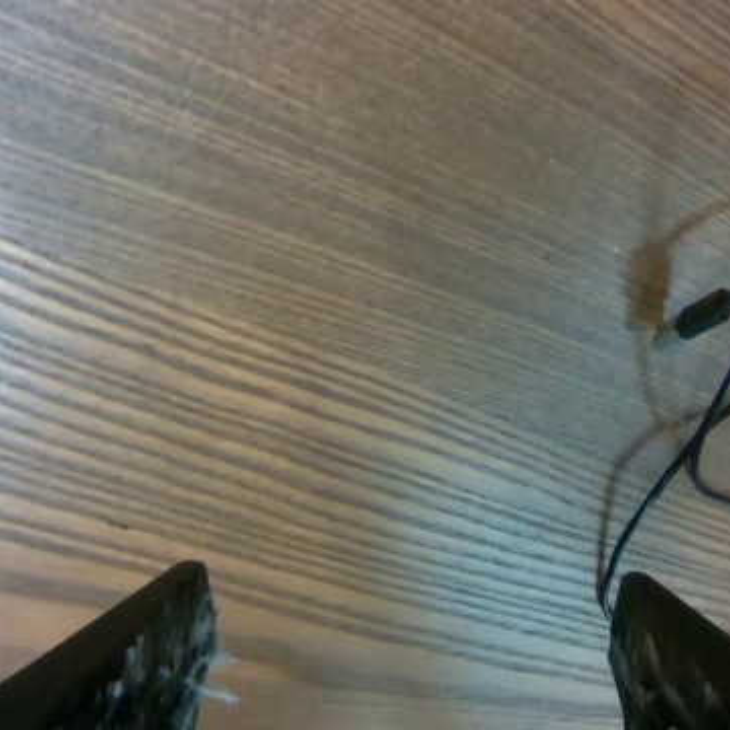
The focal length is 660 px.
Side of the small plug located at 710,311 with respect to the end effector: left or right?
right
